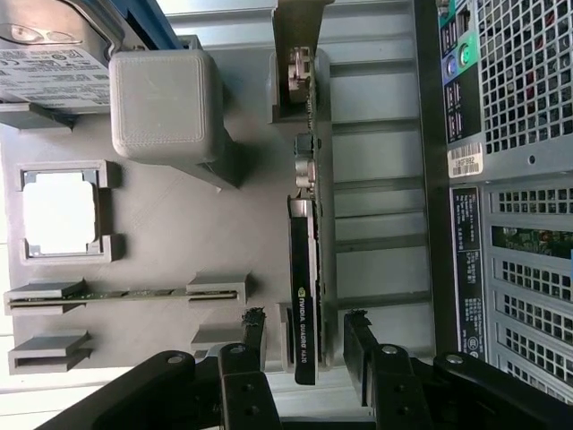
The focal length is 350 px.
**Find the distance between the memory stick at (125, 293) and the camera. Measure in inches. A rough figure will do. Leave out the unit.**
9

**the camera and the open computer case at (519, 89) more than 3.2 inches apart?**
Yes.

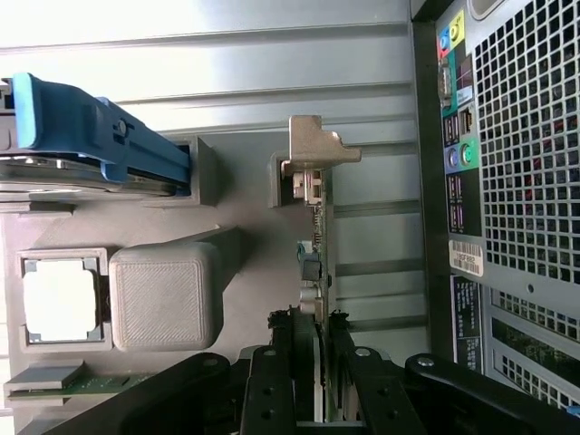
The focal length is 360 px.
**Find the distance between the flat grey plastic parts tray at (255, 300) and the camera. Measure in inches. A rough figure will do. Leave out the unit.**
9

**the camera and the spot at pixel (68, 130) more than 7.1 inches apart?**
No.

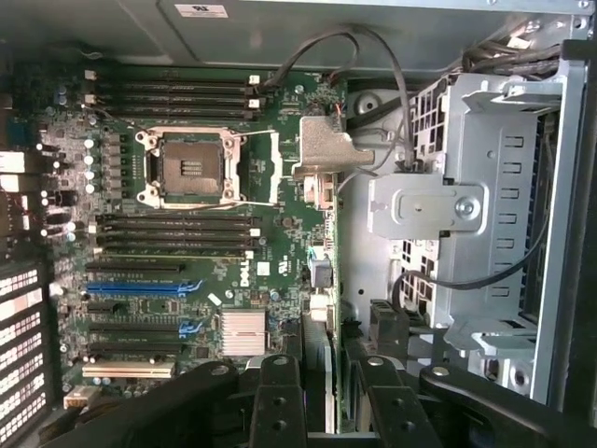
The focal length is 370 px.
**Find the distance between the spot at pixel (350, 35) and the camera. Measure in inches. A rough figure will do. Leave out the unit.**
10

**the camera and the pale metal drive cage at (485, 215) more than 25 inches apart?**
No.

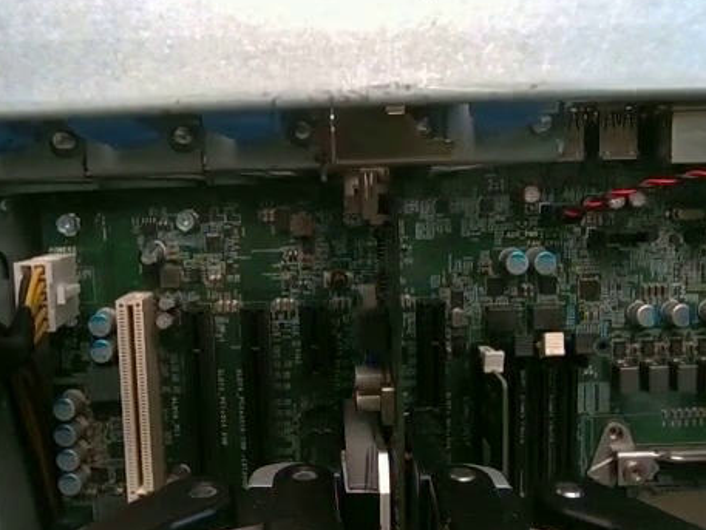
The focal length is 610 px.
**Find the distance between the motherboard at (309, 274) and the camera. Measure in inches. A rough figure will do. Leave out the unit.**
8

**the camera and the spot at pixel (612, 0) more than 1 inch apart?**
Yes.

